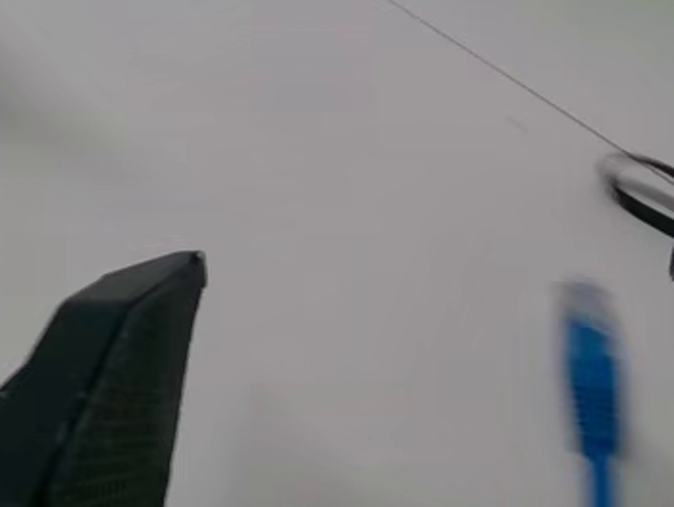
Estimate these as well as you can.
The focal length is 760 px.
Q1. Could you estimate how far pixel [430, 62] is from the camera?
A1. 26.4 cm

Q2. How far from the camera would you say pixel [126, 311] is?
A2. 7.7 cm

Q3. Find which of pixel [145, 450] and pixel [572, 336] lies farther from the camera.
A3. pixel [572, 336]

